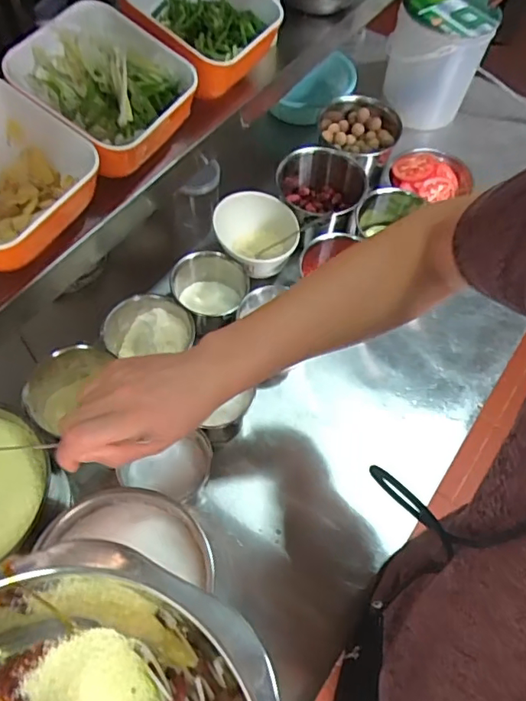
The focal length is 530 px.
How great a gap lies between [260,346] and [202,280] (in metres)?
0.437

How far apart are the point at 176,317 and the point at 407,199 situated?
1.506ft

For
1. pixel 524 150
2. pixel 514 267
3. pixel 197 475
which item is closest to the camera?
pixel 514 267

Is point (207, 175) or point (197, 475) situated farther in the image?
point (207, 175)

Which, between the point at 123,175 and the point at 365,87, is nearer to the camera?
the point at 123,175

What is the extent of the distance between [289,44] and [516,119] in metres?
0.621

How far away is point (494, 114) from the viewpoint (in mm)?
1133

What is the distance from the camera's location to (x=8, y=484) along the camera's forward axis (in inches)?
24.41

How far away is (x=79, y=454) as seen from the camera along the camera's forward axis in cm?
42.2

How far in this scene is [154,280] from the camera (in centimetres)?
99.4

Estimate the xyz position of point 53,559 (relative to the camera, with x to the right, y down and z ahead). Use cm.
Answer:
(-17.0, 17.0, 42.5)

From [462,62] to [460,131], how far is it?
0.145 meters

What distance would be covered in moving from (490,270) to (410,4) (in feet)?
2.686

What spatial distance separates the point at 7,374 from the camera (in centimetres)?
78.1

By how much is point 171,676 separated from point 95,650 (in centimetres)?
7.0

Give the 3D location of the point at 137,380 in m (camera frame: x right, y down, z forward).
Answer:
(-0.104, 0.025, 0.433)

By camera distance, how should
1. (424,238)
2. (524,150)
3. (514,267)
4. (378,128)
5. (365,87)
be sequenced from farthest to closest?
(365,87)
(524,150)
(378,128)
(424,238)
(514,267)

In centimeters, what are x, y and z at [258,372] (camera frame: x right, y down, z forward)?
(-0.5, 2.0, 47.4)

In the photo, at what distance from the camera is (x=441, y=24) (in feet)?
3.114

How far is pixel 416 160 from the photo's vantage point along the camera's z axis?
973 millimetres

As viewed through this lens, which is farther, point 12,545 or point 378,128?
point 378,128

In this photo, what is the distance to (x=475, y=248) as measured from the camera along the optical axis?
0.374m

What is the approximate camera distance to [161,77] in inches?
23.05
